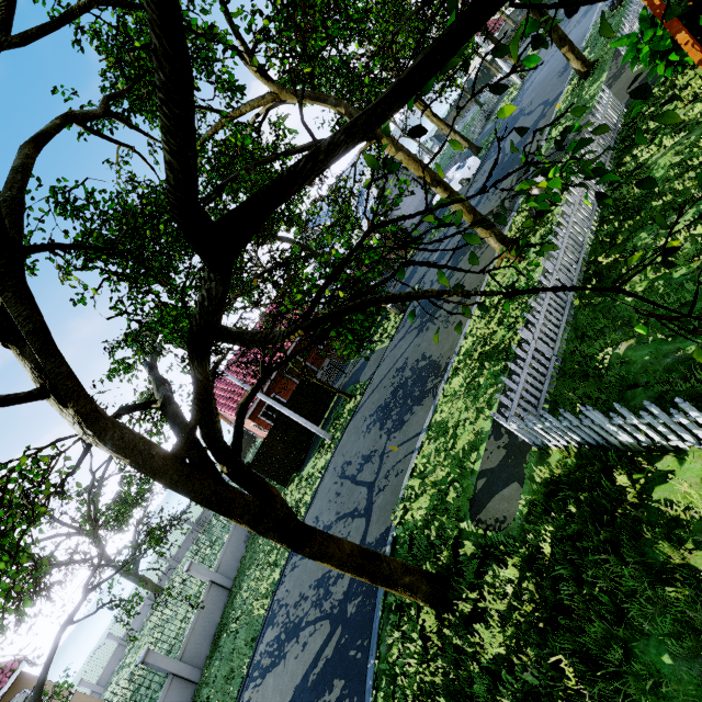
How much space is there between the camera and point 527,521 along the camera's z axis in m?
6.02

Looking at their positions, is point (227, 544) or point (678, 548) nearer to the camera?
point (678, 548)

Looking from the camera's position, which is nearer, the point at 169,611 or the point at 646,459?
the point at 646,459

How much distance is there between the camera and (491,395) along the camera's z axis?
8688mm

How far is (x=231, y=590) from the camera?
1717 cm

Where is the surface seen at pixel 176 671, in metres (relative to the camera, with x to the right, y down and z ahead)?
(-6.98, 12.80, 14.00)

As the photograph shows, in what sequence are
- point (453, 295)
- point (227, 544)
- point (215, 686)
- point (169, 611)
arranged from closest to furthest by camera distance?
point (453, 295), point (215, 686), point (227, 544), point (169, 611)

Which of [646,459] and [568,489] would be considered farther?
[568,489]

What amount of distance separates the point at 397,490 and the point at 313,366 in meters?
18.1

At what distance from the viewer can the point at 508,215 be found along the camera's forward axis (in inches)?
599

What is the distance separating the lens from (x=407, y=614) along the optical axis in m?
7.17

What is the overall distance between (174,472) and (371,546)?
22.6ft

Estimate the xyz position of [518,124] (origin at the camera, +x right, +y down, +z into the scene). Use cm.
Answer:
(1102, -1492, 2312)

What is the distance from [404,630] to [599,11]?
34335 millimetres

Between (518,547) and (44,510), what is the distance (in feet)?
25.6

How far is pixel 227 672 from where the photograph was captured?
481 inches

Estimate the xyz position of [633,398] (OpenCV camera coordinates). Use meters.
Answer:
(4.42, 0.75, 5.49)

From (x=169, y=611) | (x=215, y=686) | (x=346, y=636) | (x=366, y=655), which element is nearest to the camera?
(x=366, y=655)

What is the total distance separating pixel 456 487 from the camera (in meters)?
7.82

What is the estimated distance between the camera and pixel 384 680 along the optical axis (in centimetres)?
655

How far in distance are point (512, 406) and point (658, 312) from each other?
285 centimetres

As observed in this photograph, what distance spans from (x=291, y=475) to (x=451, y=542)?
1397 cm

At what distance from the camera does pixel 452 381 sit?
10852 millimetres
